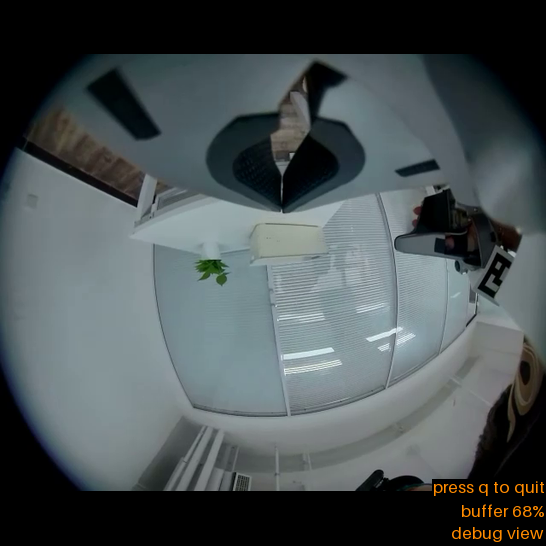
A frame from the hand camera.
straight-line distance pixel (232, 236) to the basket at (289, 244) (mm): 277
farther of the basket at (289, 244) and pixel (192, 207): basket at (289, 244)
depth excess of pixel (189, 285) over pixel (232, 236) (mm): 336
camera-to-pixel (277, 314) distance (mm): 908
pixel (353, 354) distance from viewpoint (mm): 898
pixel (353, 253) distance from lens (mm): 907
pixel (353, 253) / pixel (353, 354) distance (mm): 860
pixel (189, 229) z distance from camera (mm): 421
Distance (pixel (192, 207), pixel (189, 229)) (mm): 147
